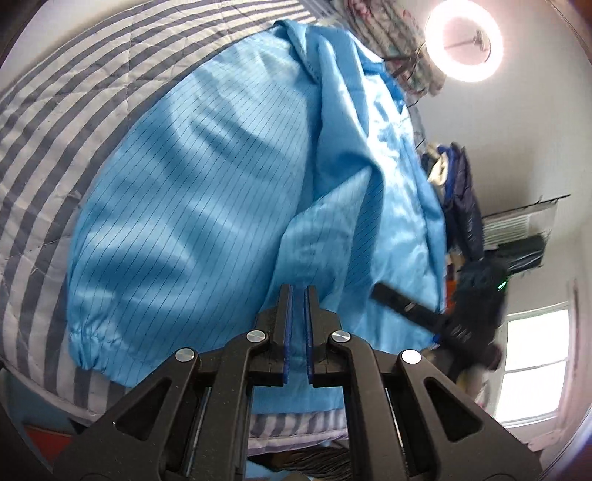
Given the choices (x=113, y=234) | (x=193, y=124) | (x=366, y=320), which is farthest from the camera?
(x=366, y=320)

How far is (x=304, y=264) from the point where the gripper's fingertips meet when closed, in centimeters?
2.1

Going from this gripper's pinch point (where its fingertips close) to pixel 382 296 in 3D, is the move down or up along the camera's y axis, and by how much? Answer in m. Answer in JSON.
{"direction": "down", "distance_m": 0.024}

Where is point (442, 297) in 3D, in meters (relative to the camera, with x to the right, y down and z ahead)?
(0.356, 0.163, 0.462)

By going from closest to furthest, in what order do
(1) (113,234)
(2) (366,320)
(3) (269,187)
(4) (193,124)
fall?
(1) (113,234)
(4) (193,124)
(3) (269,187)
(2) (366,320)

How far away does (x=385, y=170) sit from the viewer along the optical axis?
380mm

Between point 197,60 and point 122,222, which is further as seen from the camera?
point 197,60

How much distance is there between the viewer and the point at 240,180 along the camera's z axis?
6.13 inches

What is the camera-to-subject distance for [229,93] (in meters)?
0.162

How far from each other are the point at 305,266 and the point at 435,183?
60.2cm

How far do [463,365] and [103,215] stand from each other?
1.000 ft

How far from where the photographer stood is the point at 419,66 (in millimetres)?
820

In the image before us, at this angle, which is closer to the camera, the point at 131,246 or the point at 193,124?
the point at 131,246

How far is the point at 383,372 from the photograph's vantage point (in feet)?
0.203

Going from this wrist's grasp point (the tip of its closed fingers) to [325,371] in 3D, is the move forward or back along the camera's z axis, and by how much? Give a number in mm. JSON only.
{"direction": "back", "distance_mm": 64}

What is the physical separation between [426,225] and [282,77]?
0.481 meters

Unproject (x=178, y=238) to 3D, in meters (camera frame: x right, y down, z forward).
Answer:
(-0.069, 0.004, 0.118)

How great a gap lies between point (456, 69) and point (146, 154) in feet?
2.652

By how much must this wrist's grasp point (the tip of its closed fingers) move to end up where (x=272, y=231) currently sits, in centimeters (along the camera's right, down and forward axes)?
(-1.8, -3.5, 3.2)

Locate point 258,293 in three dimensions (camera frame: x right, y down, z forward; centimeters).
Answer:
(-2.6, 4.2, 14.8)

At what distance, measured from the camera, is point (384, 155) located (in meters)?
0.399

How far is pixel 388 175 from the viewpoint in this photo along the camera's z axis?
1.261 ft

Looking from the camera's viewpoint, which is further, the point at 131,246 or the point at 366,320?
the point at 366,320

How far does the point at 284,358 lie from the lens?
7.4 cm

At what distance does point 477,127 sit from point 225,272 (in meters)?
2.081

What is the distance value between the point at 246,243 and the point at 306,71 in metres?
0.257

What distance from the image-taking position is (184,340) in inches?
4.31
